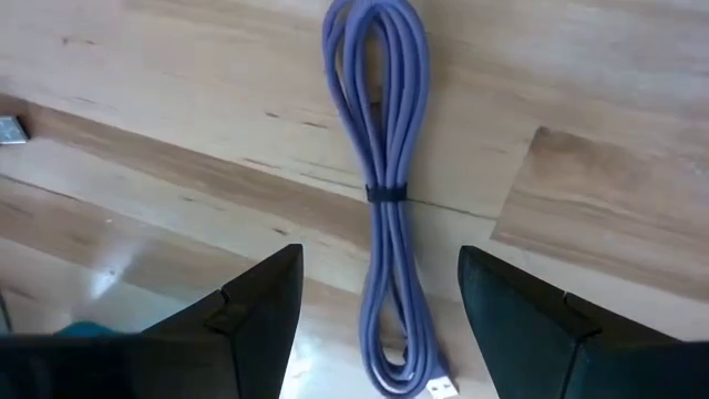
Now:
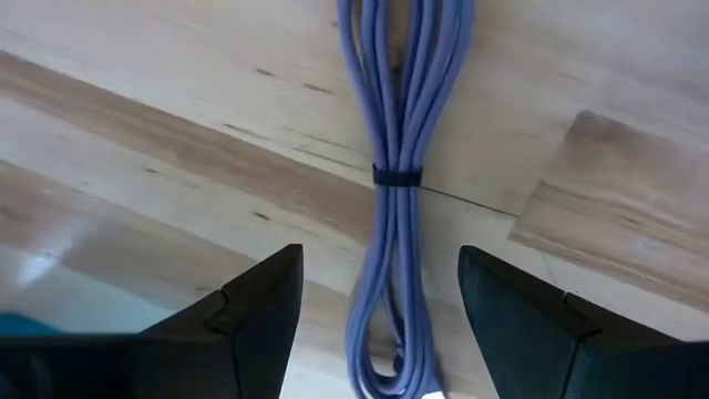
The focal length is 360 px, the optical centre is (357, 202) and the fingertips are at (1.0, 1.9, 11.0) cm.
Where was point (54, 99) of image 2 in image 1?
[112, 147]
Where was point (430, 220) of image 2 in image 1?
[419, 227]
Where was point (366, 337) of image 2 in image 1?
[376, 331]
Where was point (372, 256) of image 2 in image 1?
[373, 261]
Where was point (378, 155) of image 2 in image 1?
[367, 175]
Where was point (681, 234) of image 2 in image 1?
[641, 226]
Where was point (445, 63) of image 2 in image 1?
[415, 95]
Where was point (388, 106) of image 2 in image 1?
[371, 134]
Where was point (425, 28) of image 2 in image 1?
[395, 67]
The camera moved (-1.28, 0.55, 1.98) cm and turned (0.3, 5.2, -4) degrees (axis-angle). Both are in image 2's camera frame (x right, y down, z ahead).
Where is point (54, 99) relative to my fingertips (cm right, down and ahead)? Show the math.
Same point in image 1: (112, 147)
Lens distortion: small
With the camera's turn undone = (112, 147) rotated by (-0.3, -5.2, 4) degrees = (66, 126)
Disparity in y = 126 - 99 = 27 px
Pixels from centre = 126 - 202 = -76 px
Depth = (focal length · move down - pixels from centre · move ahead) / disparity = (360 · 0.55 - (-76) · 1.98) / 27 = (198 - (-150.48)) / 27 = 348.48 / 27 = 12.9 cm
Right of the camera ≈ -11.0 cm
Down from the camera ≈ -3.8 cm
From the fingertips = (right, down, depth) - fingertips = (-11.0, -3.8, 12.9) - (1.0, 1.9, 11.0) = (-12.0, -5.7, 1.9) cm
Between the fingers? no
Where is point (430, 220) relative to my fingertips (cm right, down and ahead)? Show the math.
Same point in image 1: (419, 227)
Lens distortion: small
With the camera's turn undone = (419, 227) rotated by (-0.3, -5.2, 4) degrees = (384, 232)
Disparity in x = 384 - 430 = -46 px
Pixels from centre = 384 - 357 = 27 px
Depth = (focal length · move right - pixels from centre · move ahead) / disparity = (360 · (-1.28) - 27 · 1.98) / (-46) = (-460.8 - 53.46) / (-46) = -514.26 / (-46) = 11.2 cm
Right of the camera = (x - centre x) · depth / focal length = (430 - 357) · 11.2 / 360 = 2.3 cm
Down from the camera = (y - centre y) · depth / focal length = (220 - 202) · 11.2 / 360 = 0.6 cm
From the fingertips = (right, down, depth) - fingertips = (2.3, 0.6, 11.2) - (1.0, 1.9, 11.0) = (1.3, -1.3, 0.2) cm
Between the fingers? maybe
